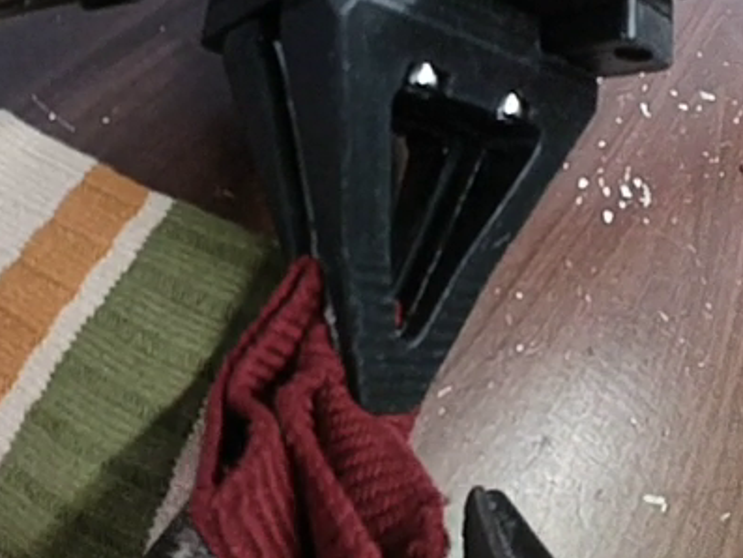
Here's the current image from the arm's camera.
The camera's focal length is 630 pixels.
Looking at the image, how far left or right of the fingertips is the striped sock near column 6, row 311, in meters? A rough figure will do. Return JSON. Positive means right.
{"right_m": -0.07}
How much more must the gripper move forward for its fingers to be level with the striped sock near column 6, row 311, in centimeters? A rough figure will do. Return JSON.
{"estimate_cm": 3}
